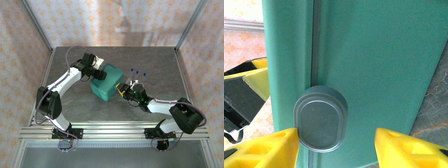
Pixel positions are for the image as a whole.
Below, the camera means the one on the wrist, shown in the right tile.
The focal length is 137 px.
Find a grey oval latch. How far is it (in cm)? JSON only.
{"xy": [321, 119], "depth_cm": 8.2}
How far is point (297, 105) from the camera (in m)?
0.081
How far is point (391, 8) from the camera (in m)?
0.090
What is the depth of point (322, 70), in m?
0.091
